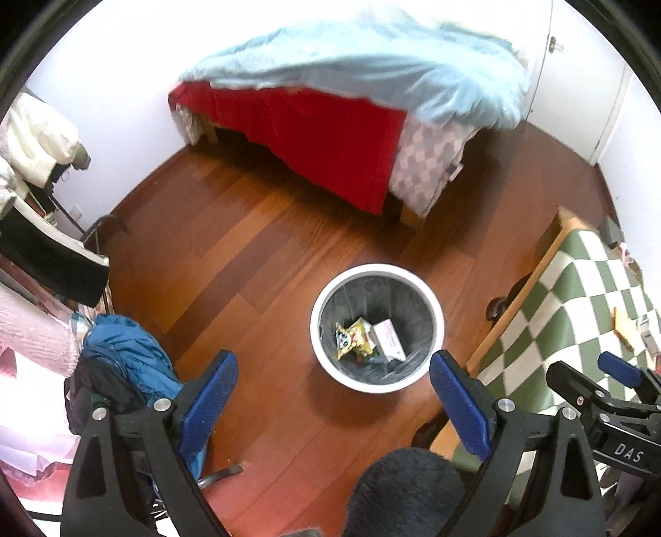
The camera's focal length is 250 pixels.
(1) Pixel (138, 193) and pixel (394, 161): which of them is farther from the lens?
Solution: pixel (138, 193)
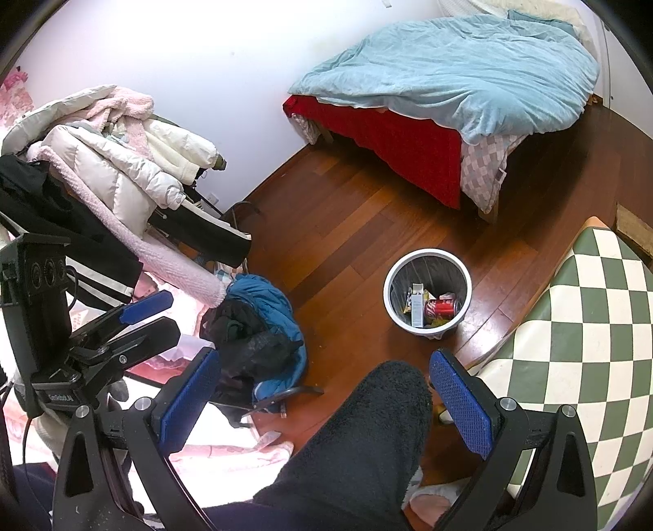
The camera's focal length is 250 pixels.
(2) Pixel (271, 174) and pixel (497, 177): which of them is farther from the lens?
Solution: pixel (271, 174)
